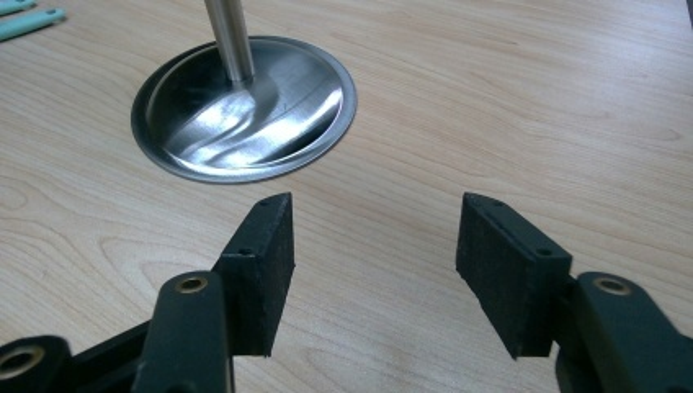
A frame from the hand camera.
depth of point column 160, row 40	28 cm
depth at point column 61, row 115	23 cm
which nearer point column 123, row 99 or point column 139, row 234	point column 139, row 234
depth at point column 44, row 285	16 cm
